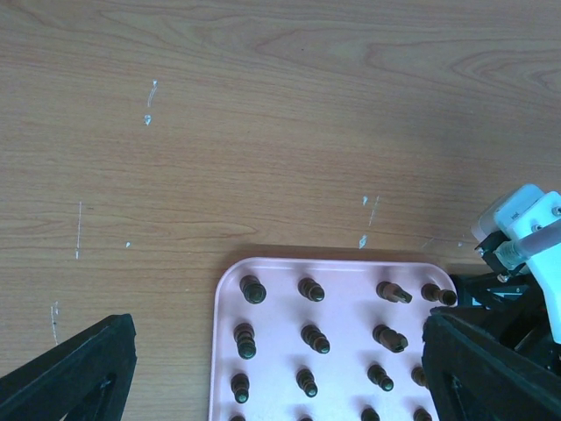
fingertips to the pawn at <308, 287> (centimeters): 19
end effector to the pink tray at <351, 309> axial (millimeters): 173
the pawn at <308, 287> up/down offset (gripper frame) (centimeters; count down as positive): 10
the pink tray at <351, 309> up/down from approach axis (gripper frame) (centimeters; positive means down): 14
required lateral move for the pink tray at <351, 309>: right
